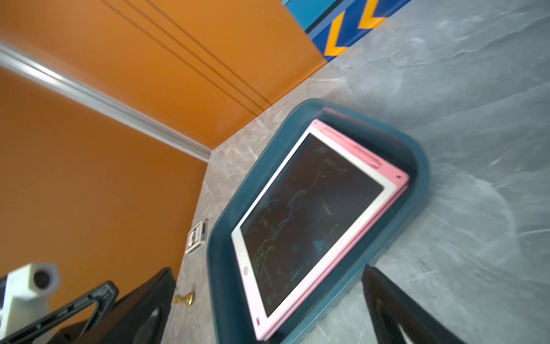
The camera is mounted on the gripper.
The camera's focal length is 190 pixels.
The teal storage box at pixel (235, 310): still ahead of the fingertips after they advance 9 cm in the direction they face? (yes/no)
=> yes
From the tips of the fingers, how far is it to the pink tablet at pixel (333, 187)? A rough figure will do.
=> ~20 cm
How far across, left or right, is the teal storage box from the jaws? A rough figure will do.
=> 6 cm left
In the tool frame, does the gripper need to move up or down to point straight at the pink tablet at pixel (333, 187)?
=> down
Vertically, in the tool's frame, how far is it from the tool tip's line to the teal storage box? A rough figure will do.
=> 26 cm down
